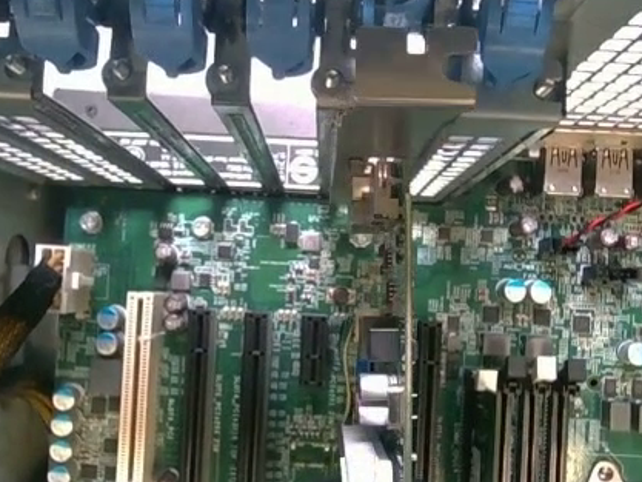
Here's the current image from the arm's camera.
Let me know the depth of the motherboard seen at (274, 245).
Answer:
Looks like 22.5 cm.
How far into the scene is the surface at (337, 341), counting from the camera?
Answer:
I'd say 22.0 cm.
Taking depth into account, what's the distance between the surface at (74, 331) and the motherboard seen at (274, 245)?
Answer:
Somewhere around 8.0 cm.
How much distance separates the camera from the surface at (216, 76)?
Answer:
The depth is 11.8 cm.
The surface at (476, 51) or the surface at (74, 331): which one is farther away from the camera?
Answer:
Probably the surface at (74, 331).
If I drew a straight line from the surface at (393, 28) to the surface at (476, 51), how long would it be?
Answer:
My estimate is 1.6 cm.
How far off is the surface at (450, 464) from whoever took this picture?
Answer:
The depth is 21.7 cm.
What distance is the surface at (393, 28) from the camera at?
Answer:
Close to 11.1 cm.
